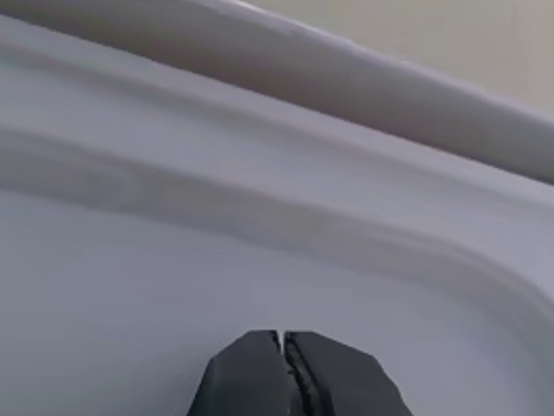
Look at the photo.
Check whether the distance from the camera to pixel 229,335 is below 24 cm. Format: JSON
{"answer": true}

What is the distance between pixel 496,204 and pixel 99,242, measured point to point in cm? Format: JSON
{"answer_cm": 6.6}

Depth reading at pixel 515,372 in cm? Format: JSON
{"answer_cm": 12.3}

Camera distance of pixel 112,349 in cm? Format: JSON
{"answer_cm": 9.4}

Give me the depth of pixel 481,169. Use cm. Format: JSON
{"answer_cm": 13.7}

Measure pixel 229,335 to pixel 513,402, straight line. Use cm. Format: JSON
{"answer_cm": 4.6}

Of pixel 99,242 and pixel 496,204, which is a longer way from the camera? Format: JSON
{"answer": "pixel 496,204"}

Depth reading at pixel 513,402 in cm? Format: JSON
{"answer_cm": 12.1}

